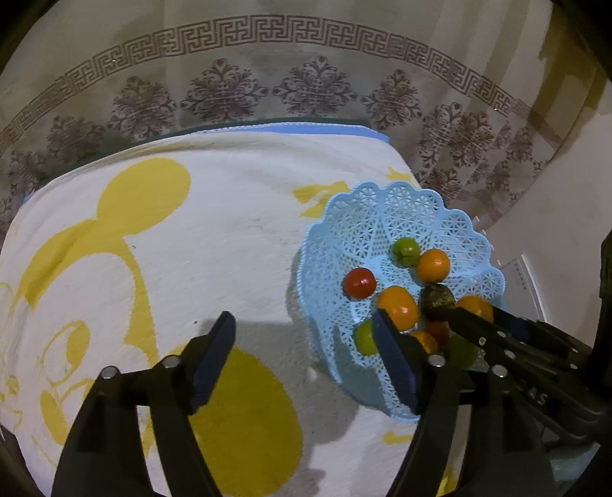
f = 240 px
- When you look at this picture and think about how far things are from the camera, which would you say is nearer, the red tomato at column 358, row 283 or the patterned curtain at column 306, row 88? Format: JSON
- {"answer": "red tomato"}
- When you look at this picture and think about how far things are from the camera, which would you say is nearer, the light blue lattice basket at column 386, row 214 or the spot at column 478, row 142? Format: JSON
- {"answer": "light blue lattice basket at column 386, row 214"}
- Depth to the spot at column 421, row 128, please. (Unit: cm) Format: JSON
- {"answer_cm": 36.2}
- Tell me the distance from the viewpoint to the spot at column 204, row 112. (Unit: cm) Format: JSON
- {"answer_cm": 32.7}
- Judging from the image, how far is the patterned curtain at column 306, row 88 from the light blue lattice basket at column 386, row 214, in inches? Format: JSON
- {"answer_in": 10.8}
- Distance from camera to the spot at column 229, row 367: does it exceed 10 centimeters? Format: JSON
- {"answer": true}
